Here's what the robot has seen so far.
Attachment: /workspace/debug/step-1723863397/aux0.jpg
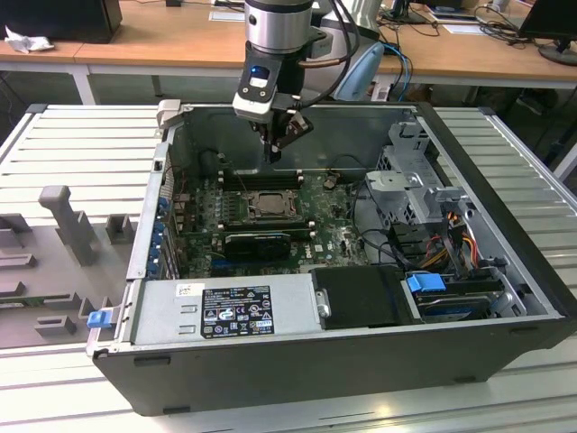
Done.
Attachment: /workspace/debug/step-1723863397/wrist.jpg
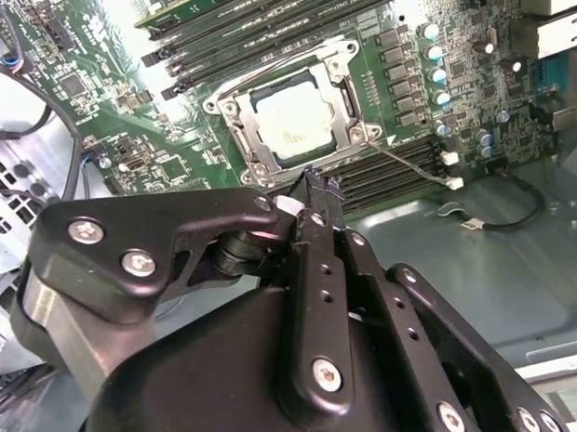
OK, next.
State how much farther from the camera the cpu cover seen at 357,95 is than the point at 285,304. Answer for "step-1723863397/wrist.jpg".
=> The cpu cover seen at 357,95 is farther by 5.9 inches.
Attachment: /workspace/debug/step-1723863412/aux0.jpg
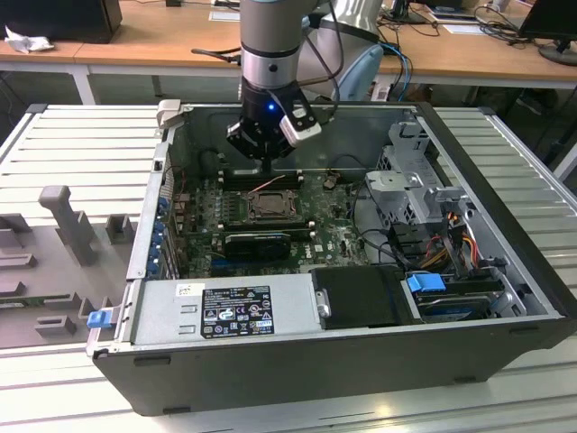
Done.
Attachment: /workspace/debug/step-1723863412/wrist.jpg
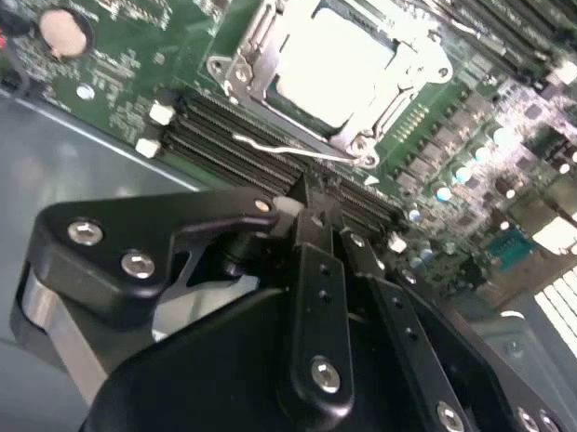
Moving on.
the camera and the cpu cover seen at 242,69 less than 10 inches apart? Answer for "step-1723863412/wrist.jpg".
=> yes
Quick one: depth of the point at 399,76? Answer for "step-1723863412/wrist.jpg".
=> It's roughly 6.8 inches from the lens.
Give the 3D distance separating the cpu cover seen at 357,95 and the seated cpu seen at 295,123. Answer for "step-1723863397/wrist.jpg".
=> About 1.7 inches, straight-line.
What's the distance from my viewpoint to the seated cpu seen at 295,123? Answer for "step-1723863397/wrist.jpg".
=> 9.3 inches, roughly.
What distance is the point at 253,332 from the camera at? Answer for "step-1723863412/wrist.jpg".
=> It's roughly 2.9 inches from the lens.
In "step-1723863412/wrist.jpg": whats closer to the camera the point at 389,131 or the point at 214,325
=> The point at 214,325, it seems.
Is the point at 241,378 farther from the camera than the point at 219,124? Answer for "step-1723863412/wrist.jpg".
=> no
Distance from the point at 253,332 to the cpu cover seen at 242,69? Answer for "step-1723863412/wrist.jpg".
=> approx 5.4 inches
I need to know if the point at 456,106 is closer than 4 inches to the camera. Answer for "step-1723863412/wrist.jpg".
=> no
